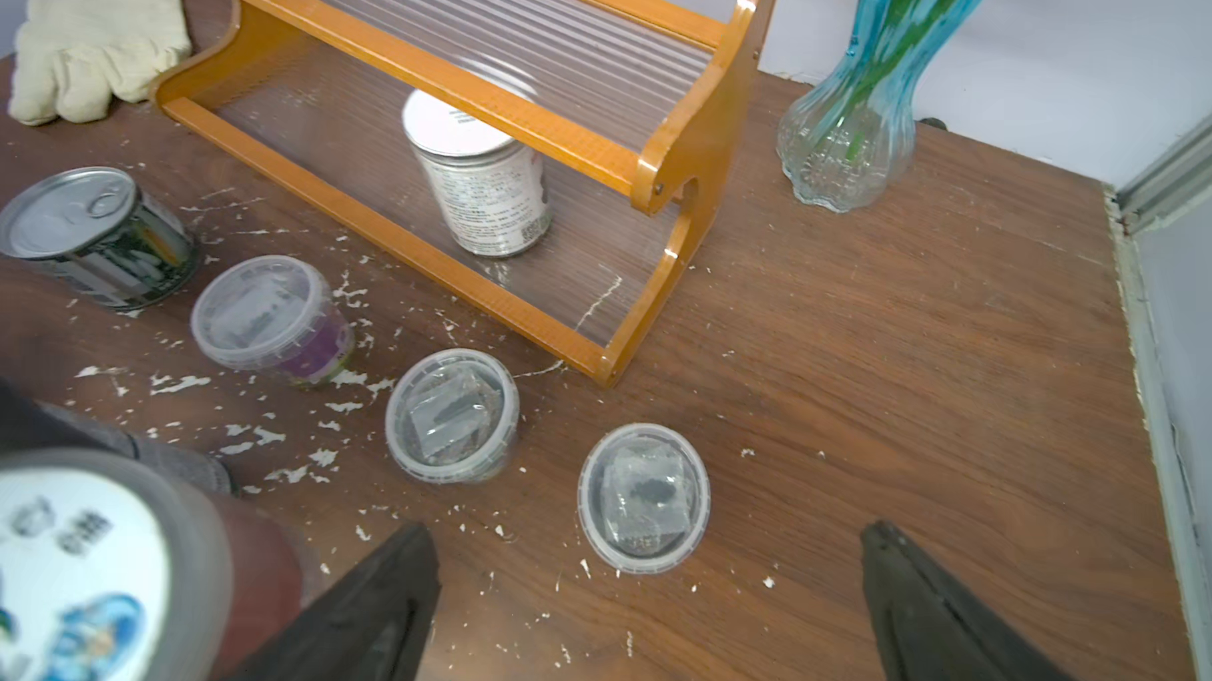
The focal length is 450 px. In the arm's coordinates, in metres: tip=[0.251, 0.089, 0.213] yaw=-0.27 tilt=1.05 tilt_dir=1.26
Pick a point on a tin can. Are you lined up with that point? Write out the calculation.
Tin can: at (117, 233)
Where the gripper would land if lowered straight down: (620, 592)
Gap right in the picture ≈ -0.345 m
Gap up in the picture ≈ 0.186 m
Picture right, in the arm's axes = (cos(yaw), sin(yaw)) = (cos(-0.27), sin(-0.27)) = (0.964, -0.267)
Picture up, in the arm's axes = (-sin(yaw), cos(yaw)) = (0.267, 0.964)
Move = gap right * picture right + gap up * picture up = -0.345 * (0.964, -0.267) + 0.186 * (0.267, 0.964) = (-0.283, 0.271) m
New position = tip + move = (0.251, 0.089) + (-0.283, 0.271) = (-0.032, 0.360) m
Distance to move = sqrt((-0.283)^2 + 0.271^2) = 0.392 m
Lined up (within 0.02 m)? 0.392 >= 0.02, so no
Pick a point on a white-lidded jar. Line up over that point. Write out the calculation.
White-lidded jar: at (482, 169)
Where the gripper would land if lowered straight down: (620, 592)
Gap right in the picture ≈ -0.098 m
Gap up in the picture ≈ 0.209 m
Picture right, in the arm's axes = (cos(yaw), sin(yaw)) = (cos(-0.27), sin(-0.27)) = (0.964, -0.267)
Picture up, in the arm's axes = (-sin(yaw), cos(yaw)) = (0.267, 0.964)
Move = gap right * picture right + gap up * picture up = -0.098 * (0.964, -0.267) + 0.209 * (0.267, 0.964) = (-0.039, 0.228) m
New position = tip + move = (0.251, 0.089) + (-0.039, 0.228) = (0.212, 0.317) m
Distance to move = sqrt((-0.039)^2 + 0.228^2) = 0.231 m
Lined up already (within 0.02 m)? 0.231 >= 0.02, so no
